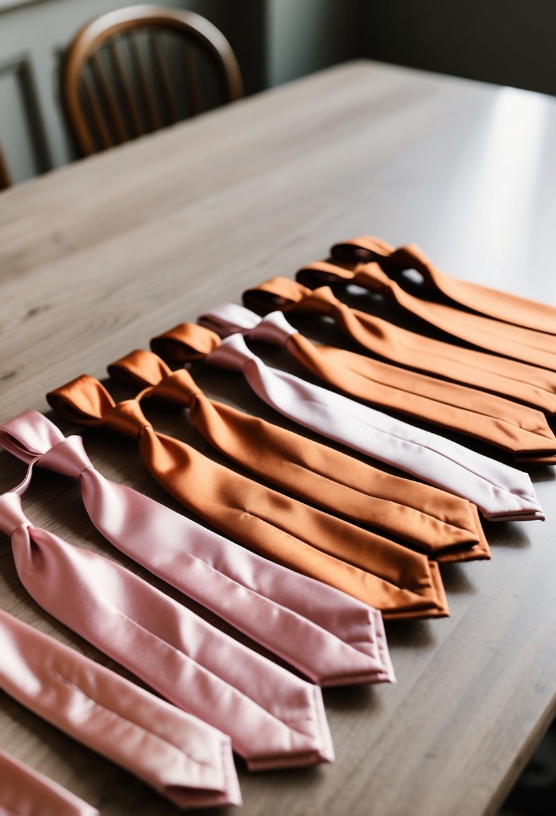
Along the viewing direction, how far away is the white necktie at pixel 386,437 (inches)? 43.2 in, roughly.
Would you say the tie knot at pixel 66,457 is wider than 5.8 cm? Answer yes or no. no
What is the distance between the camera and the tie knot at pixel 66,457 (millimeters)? Around 1059 mm.
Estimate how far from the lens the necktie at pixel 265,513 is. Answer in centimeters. 102.2 cm or so.
